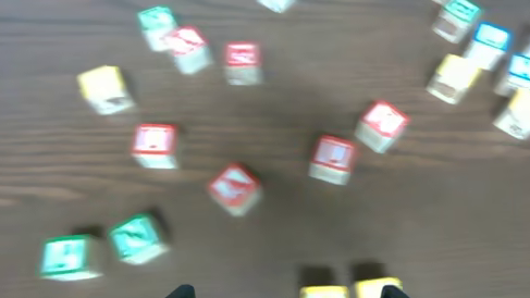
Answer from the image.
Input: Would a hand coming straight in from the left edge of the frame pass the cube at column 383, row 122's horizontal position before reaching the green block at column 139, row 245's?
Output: no
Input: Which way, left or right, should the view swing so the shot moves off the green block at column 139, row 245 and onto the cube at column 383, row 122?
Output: right
